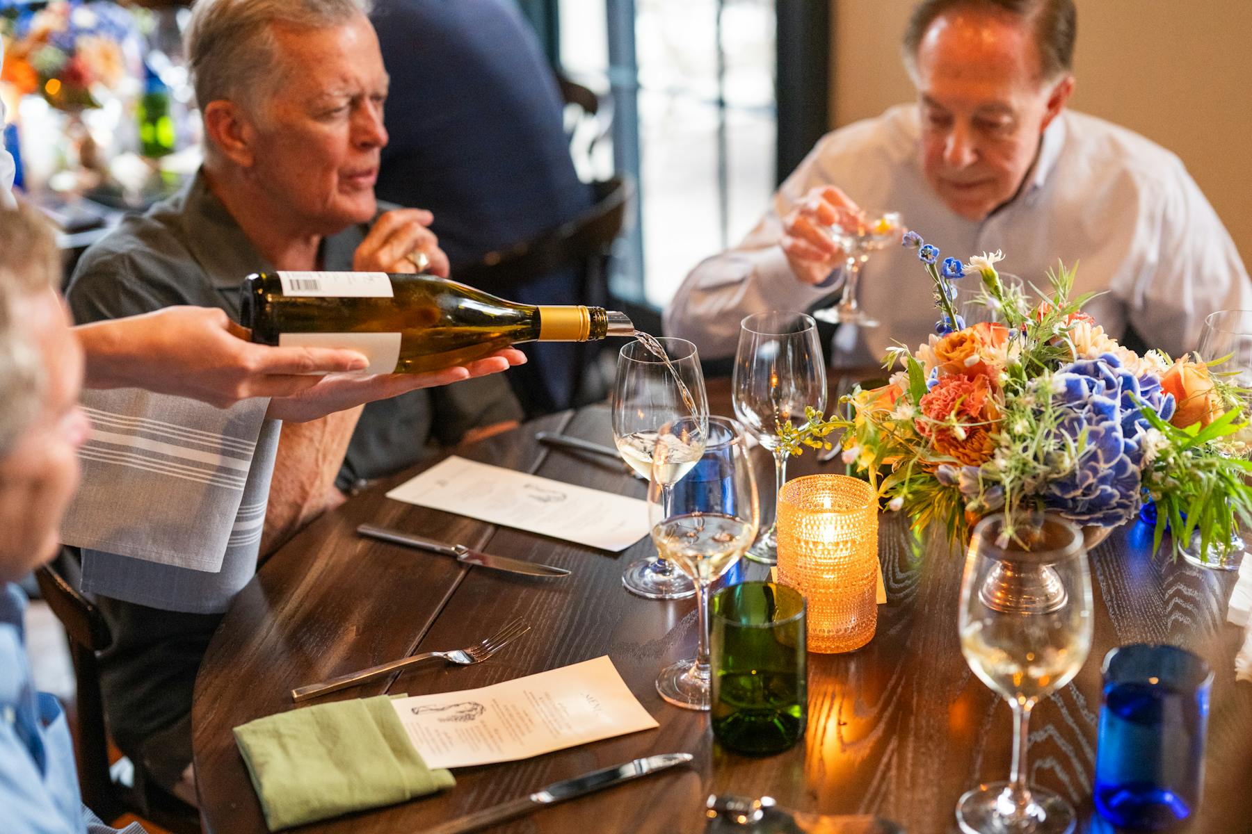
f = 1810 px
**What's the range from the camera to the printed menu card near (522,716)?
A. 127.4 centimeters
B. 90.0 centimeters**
A. 127.4 centimeters

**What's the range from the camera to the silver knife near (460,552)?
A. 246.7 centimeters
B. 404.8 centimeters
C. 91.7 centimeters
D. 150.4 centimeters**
D. 150.4 centimeters

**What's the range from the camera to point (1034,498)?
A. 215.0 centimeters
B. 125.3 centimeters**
B. 125.3 centimeters

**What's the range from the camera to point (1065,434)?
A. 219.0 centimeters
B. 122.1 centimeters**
B. 122.1 centimeters

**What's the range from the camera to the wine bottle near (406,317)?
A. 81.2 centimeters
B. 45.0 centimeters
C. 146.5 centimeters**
C. 146.5 centimeters

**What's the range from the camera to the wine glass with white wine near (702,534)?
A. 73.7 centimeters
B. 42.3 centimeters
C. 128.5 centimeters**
C. 128.5 centimeters

